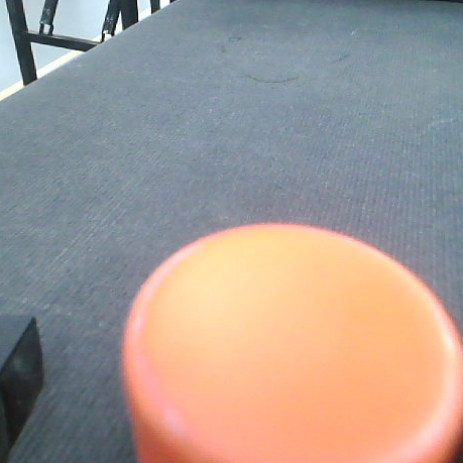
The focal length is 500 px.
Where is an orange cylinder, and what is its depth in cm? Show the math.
Location: (284, 345)
Endpoints: (123, 344), (461, 344)
Span in the image = 461 - 123 = 338 px
True span ≈ 4.8 cm
Depth = focal length * true span / span in the image = 500 * 4.8 / 338 = 7.1 cm
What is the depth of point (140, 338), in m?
0.07
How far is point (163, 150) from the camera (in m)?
0.24
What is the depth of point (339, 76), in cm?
31.5
